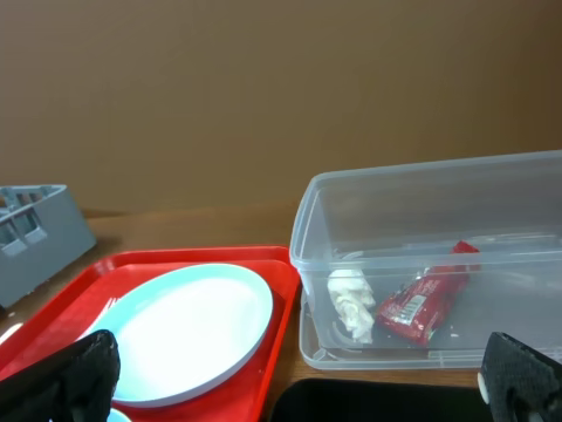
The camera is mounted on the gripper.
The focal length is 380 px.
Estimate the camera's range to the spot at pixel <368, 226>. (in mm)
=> 442 millimetres
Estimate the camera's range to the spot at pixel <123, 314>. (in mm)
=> 410 millimetres
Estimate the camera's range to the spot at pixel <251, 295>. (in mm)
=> 408 millimetres
